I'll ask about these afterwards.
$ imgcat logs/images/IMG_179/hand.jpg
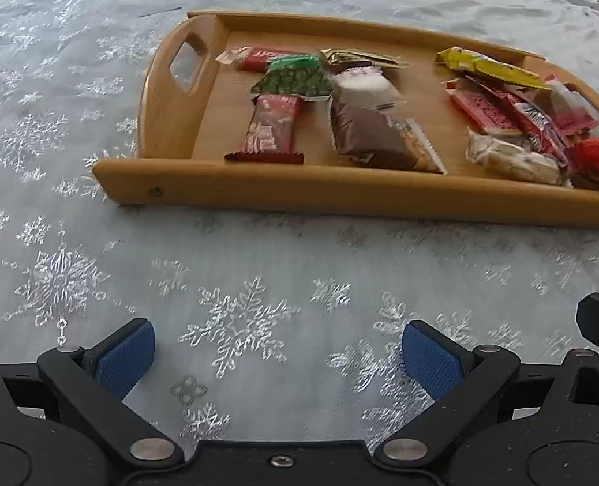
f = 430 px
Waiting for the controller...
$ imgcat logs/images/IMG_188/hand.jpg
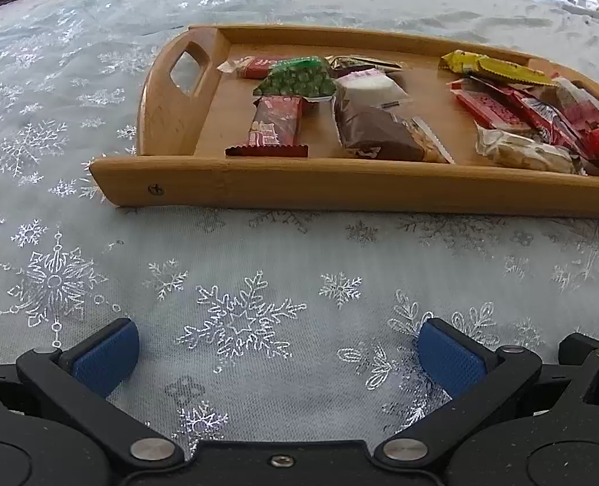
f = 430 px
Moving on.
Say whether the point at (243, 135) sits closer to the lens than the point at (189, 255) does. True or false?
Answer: false
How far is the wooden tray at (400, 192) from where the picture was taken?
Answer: 7.7 inches
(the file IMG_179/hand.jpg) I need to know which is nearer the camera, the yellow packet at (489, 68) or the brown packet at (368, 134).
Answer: the brown packet
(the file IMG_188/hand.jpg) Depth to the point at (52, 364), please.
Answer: 3.2 inches
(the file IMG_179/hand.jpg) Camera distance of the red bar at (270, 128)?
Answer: 8.8 inches
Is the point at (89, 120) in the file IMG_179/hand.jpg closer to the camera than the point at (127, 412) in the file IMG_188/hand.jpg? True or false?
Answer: false
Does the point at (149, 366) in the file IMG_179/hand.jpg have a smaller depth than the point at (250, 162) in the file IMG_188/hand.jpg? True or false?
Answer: true
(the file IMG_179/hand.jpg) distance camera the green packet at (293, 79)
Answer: 10.2 inches
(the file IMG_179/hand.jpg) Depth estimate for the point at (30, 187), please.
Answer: 8.0 inches
